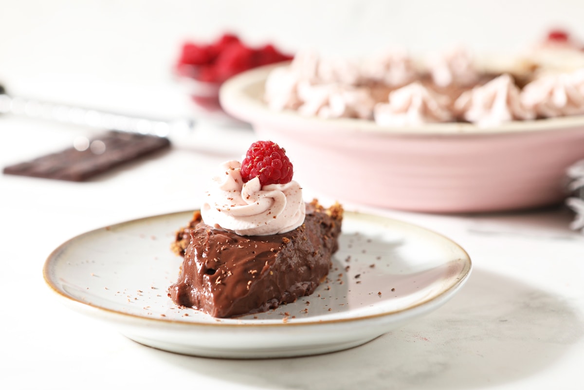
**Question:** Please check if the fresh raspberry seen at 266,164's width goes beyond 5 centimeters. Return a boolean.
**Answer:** false

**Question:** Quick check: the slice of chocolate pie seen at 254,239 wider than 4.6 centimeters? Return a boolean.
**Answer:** true

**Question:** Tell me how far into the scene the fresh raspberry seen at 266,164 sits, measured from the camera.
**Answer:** about 44.5 centimeters

